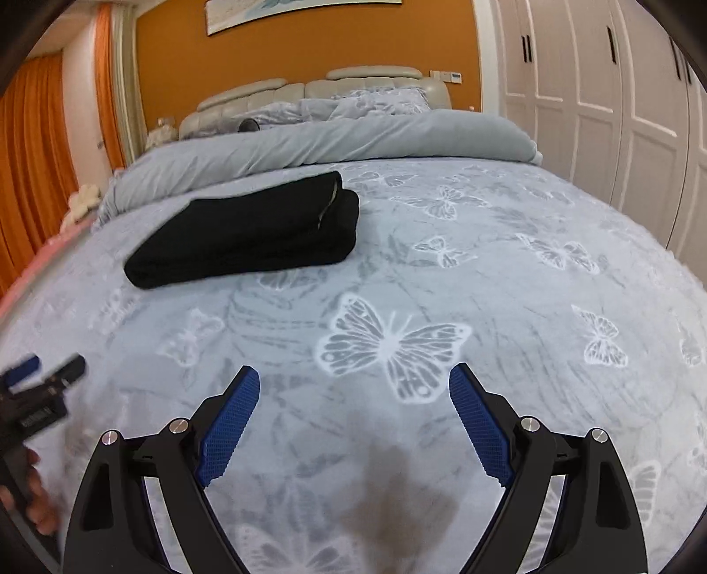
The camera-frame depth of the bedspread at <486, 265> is 264 millimetres.
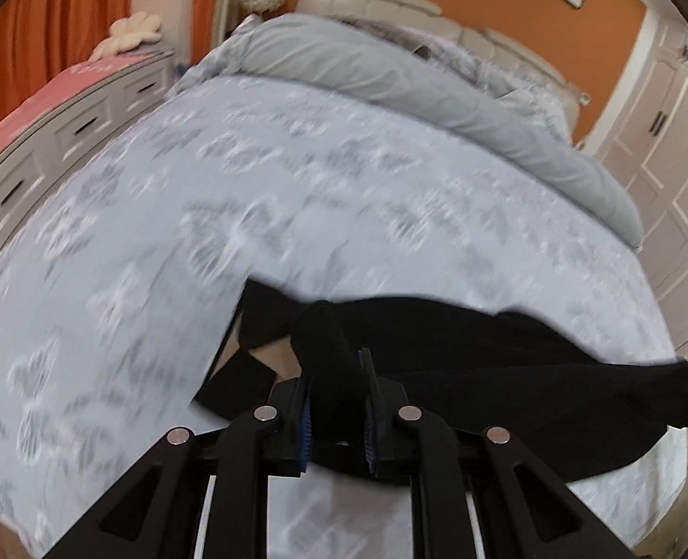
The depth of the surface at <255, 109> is 535 millimetres.
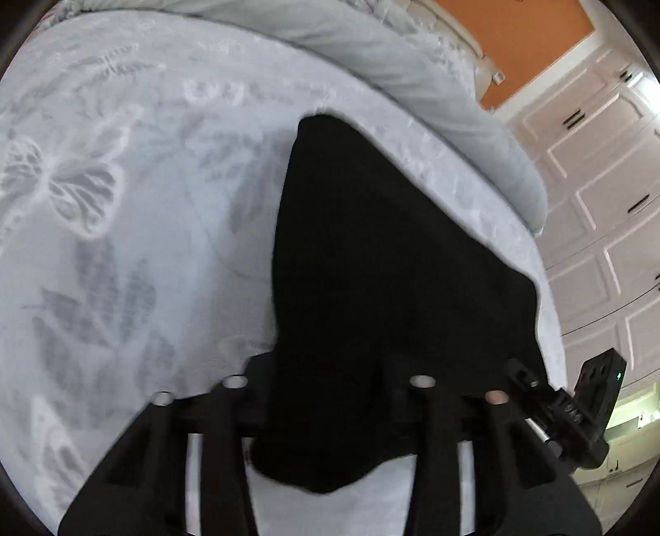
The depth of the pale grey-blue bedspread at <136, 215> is 115 millimetres.
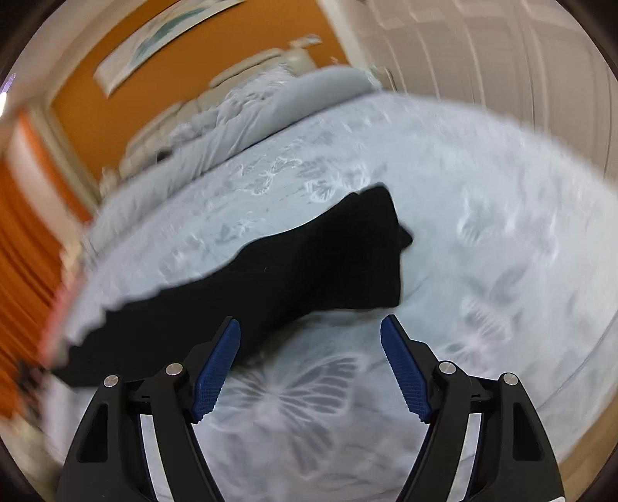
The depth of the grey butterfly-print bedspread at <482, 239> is 194 millimetres.
